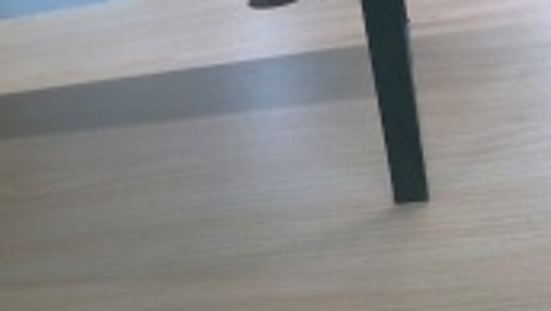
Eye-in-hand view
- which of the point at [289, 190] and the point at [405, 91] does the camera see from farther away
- the point at [289, 190]
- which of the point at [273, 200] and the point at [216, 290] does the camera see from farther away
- the point at [273, 200]
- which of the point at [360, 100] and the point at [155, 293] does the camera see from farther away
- the point at [360, 100]
